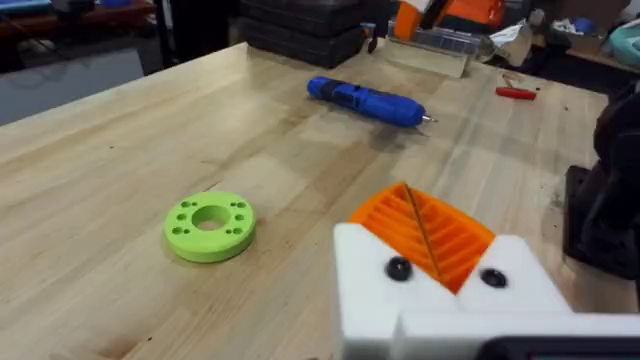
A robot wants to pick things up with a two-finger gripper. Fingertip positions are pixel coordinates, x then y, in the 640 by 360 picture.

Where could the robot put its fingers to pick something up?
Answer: [[159, 226], [210, 228]]

